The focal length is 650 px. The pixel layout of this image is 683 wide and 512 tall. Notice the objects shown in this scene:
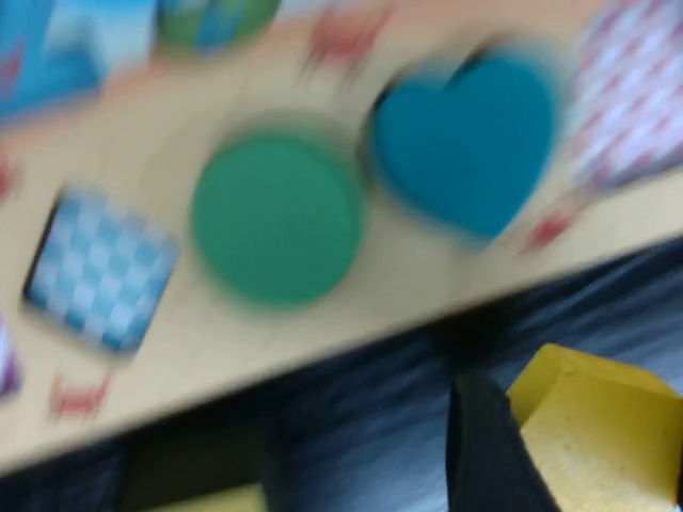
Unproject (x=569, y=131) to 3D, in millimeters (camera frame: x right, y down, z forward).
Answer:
(54, -32, 158)

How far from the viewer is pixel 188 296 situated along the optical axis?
0.161 metres

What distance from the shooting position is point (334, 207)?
0.151 m

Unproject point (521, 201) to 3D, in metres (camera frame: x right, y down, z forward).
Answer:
(0.042, -0.015, 0.155)

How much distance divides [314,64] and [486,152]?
4.4cm

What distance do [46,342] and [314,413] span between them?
0.068 meters

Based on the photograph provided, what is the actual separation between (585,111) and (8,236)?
0.139 metres

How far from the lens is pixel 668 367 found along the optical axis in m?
0.179

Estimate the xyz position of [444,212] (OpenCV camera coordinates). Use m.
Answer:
(0.024, -0.012, 0.154)

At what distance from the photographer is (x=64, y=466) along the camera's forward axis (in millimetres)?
164

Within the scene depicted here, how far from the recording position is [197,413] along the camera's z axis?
0.164 meters

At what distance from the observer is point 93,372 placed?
16.0 centimetres

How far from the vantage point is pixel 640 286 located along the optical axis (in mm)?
174

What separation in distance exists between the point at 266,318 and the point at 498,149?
2.73 inches

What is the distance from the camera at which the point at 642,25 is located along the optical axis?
0.151 meters

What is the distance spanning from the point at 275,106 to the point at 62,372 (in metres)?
0.083

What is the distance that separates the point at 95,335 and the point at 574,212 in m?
0.122

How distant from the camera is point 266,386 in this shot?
0.166 metres
